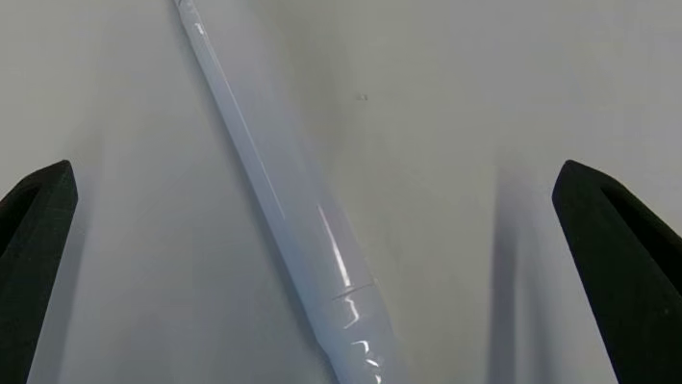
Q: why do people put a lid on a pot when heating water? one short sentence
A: A lid traps heat and steam, so the water boils faster.
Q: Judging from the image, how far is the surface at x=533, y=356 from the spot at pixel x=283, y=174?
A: 0.074 meters.
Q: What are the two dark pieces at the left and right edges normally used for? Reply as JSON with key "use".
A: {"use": "gripping objects"}
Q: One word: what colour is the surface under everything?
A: White
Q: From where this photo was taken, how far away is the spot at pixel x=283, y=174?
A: 0.142 meters.
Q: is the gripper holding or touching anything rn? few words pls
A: No, nothing held
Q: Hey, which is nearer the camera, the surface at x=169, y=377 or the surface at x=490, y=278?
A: The surface at x=169, y=377.
